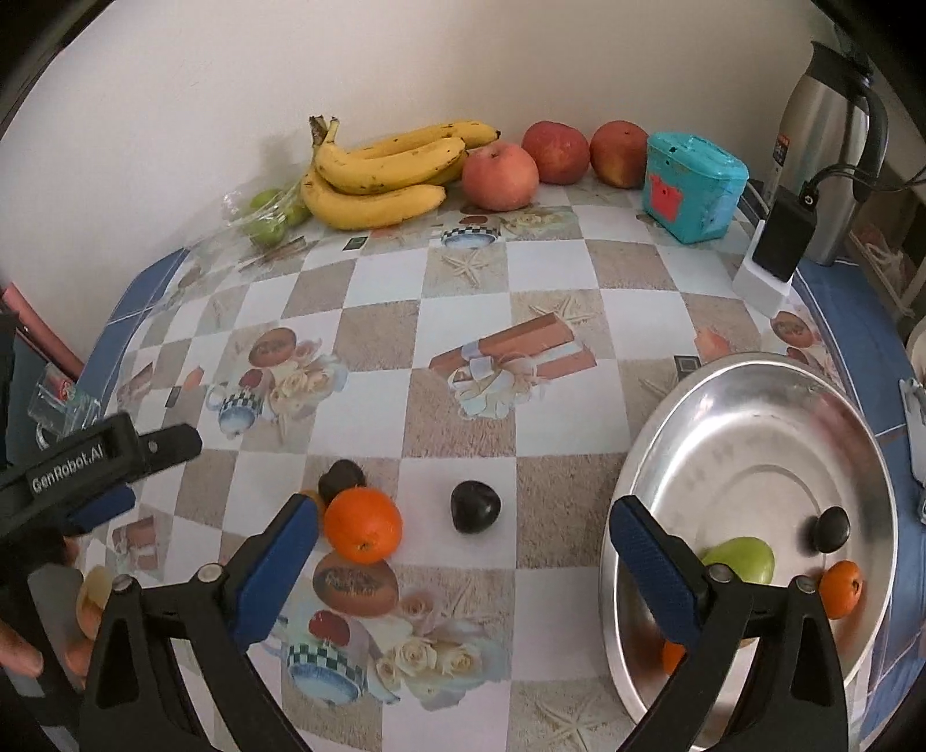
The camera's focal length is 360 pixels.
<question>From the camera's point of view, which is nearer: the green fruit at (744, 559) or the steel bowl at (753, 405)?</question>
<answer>The green fruit.</answer>
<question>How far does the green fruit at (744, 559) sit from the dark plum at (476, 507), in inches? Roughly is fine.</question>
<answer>Roughly 5 inches.</answer>
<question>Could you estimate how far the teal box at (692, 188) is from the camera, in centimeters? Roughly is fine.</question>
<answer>Roughly 20 centimeters.</answer>
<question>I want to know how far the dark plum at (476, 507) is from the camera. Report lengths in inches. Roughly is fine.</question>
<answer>Roughly 6 inches.</answer>
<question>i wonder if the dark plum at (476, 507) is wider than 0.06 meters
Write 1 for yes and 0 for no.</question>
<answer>0</answer>
